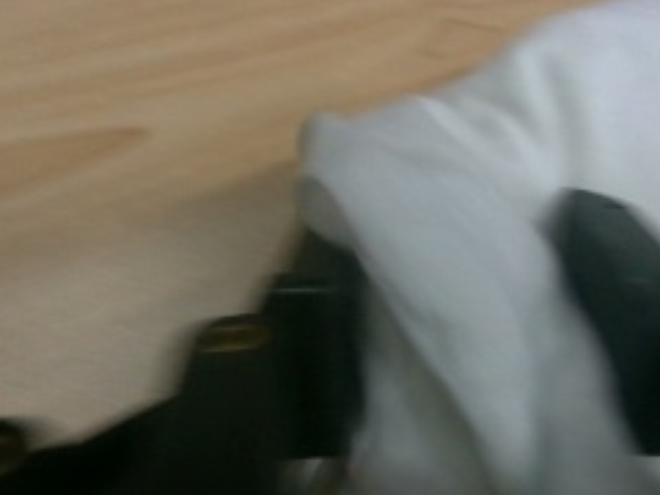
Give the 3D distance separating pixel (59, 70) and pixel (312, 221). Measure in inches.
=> 2.8 in
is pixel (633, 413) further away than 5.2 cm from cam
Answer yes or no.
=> Yes
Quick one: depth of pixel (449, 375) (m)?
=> 0.086 m
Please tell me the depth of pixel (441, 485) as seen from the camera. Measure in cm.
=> 8.3 cm
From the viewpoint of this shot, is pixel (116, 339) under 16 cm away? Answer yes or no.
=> Yes
